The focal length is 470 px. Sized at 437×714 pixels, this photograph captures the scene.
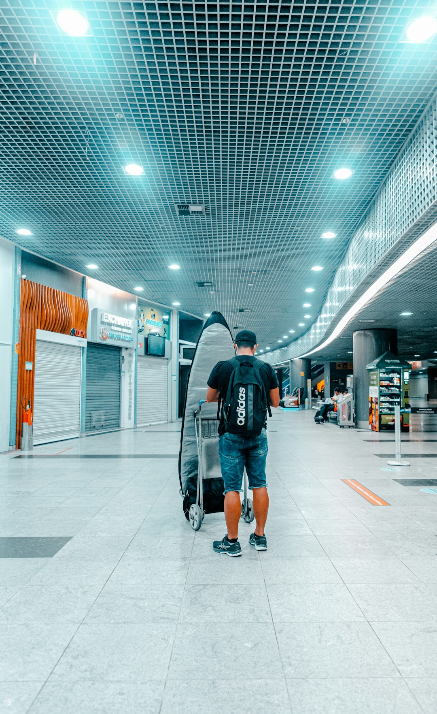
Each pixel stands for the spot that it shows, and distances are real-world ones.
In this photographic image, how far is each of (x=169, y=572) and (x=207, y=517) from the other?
148cm

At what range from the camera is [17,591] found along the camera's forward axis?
2.65 metres

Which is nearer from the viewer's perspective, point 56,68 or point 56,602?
point 56,602

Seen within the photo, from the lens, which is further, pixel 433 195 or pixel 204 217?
pixel 204 217

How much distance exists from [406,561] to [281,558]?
82 cm

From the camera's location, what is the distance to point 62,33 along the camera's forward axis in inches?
149

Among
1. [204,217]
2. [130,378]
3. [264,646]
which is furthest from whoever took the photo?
[130,378]

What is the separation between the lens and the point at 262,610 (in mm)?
2406

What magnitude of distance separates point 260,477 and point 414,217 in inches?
140

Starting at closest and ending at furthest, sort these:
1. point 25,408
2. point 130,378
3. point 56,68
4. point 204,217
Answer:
point 56,68 < point 204,217 < point 25,408 < point 130,378

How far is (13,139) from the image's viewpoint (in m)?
5.28

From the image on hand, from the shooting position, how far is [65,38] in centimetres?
383

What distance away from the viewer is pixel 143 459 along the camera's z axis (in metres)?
7.79

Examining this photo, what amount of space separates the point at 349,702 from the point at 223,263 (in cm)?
950

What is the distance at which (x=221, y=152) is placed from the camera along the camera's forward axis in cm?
560

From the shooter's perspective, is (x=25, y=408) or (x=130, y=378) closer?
(x=25, y=408)

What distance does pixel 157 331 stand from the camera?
1614 cm

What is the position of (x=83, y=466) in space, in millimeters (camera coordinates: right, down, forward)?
(-2035, 1648, 7086)

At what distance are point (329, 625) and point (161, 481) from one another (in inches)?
154

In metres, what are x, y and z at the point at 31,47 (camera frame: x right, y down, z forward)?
(-1.55, -2.56, 3.91)

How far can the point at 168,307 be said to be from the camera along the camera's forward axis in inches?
664

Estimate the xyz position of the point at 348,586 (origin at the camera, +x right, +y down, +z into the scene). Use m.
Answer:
(0.75, 1.32, 2.71)

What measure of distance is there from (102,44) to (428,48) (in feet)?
8.71
